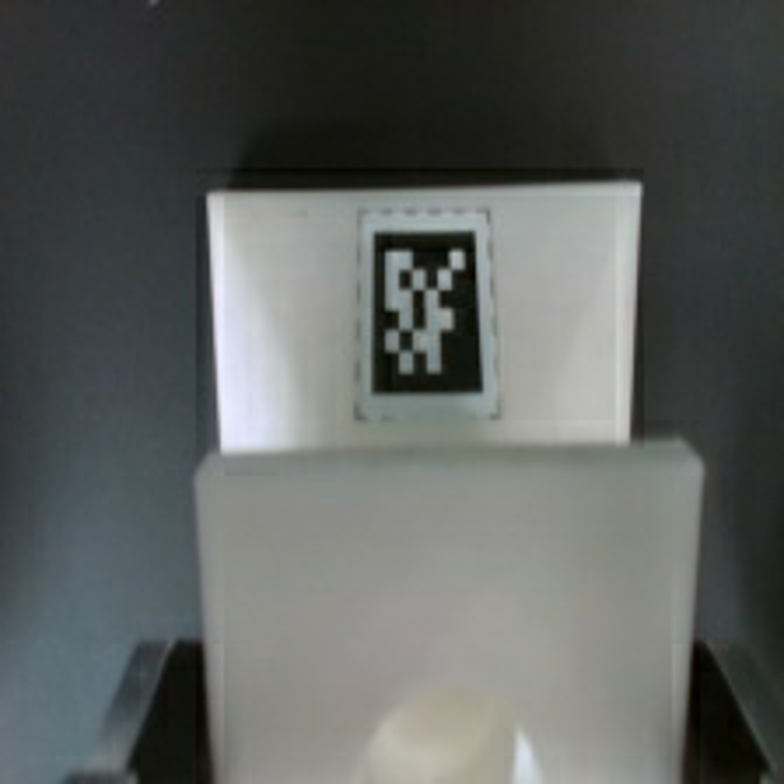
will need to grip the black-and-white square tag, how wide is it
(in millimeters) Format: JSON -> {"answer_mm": 26}
